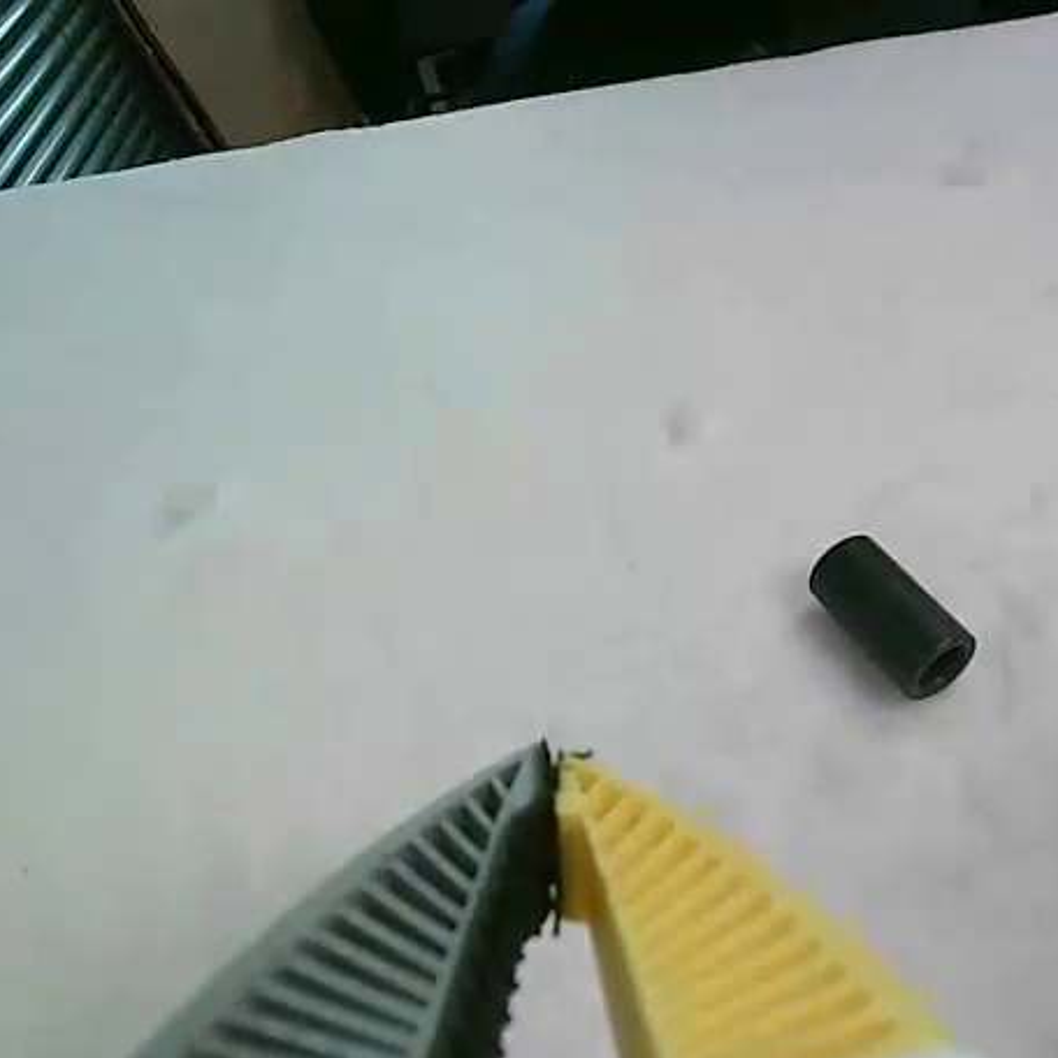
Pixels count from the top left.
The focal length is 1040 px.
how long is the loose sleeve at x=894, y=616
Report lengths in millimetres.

37 mm

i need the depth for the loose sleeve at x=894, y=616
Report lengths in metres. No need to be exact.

0.21 m

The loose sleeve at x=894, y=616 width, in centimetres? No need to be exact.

2 cm

